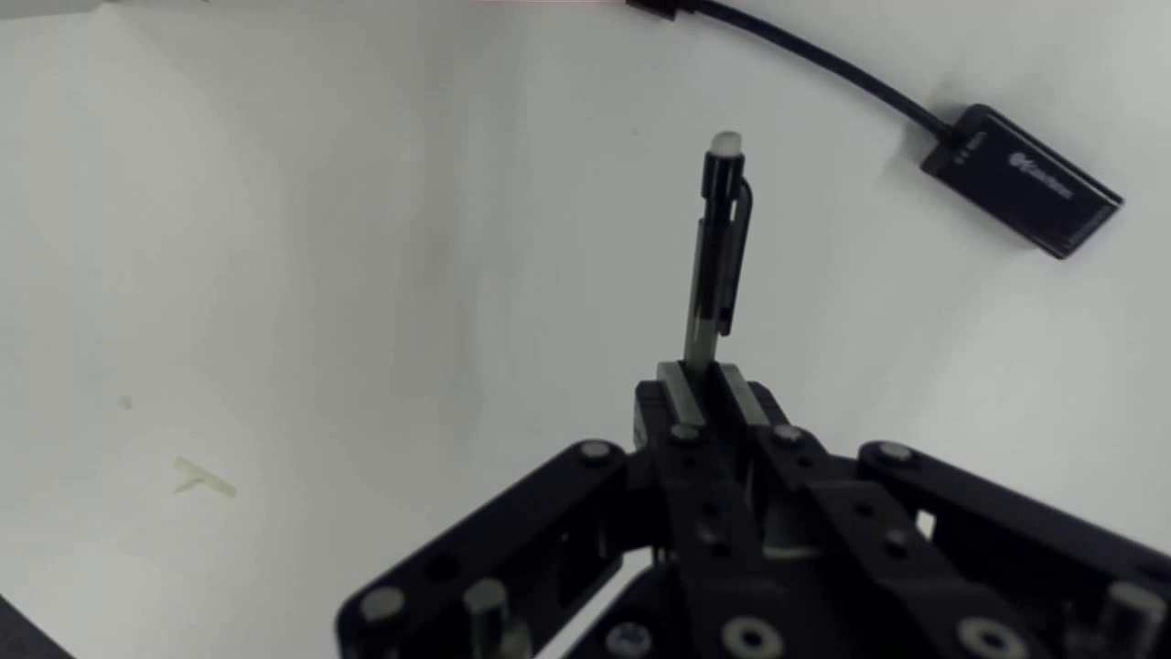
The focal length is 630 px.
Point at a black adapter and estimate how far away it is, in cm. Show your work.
Position in the image: (990, 161)
Edge pixels: (951, 135), (1093, 232)
Size in the image = √((1093 - 951)² + (232 - 135)²) = 172 px
Real size ≈ 6.1 cm
Depth = focal length · real size / size in the image = 630 · 6.1 / 172 = 22.3 cm
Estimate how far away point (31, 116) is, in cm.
26.9
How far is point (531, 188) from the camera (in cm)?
25.5
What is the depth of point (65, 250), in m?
0.296
